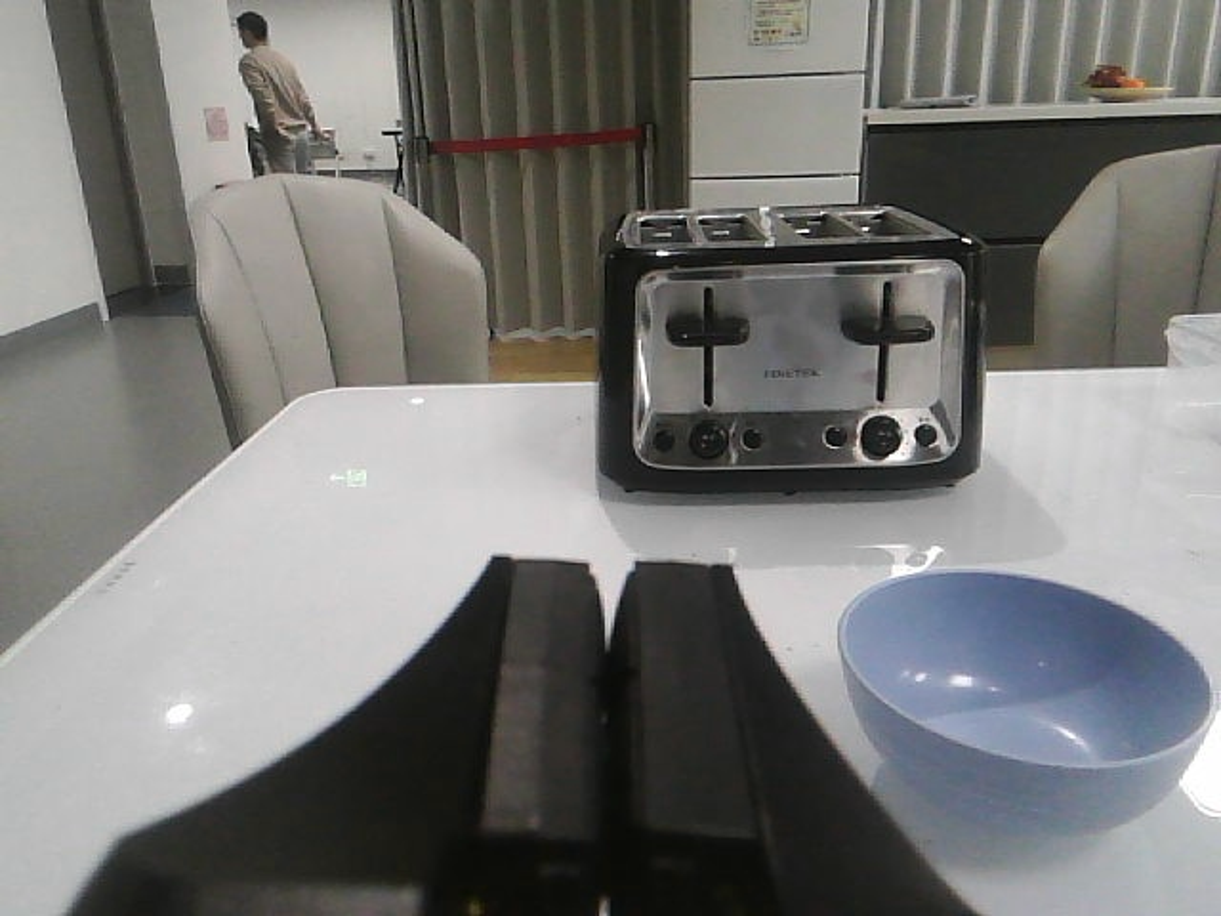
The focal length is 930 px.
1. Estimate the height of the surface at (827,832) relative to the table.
21.5 centimeters.
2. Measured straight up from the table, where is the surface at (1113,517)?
0.0 centimeters.
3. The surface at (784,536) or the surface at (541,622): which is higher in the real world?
The surface at (541,622).
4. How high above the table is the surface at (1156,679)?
4.3 centimeters.
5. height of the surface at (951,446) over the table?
4.0 centimeters.
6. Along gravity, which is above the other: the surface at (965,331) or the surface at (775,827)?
The surface at (775,827).
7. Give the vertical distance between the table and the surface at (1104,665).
3.3 centimeters.
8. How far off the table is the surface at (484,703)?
21.7 centimeters.
